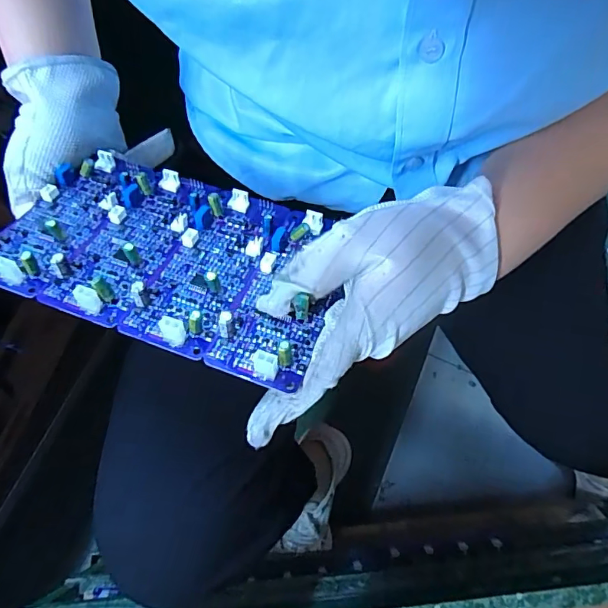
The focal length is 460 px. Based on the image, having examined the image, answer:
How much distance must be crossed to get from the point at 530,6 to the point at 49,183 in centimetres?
27.1

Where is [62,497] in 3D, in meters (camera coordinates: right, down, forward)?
(-0.448, 0.359, 0.872)

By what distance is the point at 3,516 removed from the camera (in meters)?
0.728

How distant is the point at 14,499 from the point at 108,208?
2.227 ft

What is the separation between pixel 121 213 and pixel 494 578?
62.3 cm

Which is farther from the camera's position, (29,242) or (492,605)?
(492,605)

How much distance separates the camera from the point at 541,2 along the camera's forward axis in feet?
0.647

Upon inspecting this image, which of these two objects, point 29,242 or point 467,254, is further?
point 29,242

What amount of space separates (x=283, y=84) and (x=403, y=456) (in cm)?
86.7

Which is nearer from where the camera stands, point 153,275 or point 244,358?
point 244,358

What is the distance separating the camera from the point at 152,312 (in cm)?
23.5

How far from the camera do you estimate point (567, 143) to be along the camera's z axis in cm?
25.4

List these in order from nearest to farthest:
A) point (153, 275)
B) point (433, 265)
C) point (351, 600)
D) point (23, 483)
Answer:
1. point (433, 265)
2. point (153, 275)
3. point (351, 600)
4. point (23, 483)

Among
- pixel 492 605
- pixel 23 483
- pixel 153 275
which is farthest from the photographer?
pixel 23 483

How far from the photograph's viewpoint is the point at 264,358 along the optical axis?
0.208 m

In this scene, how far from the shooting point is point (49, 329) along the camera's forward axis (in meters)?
0.860

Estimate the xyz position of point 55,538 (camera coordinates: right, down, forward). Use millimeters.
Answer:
(-455, 427, 861)

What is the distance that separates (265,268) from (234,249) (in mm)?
25

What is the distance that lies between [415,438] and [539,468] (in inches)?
10.37

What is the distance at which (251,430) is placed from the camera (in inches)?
8.76

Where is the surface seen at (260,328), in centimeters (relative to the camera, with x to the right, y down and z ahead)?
(-2.2, 1.2, 23.1)

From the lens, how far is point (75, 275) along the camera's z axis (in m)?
0.246

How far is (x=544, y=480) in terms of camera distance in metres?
0.956
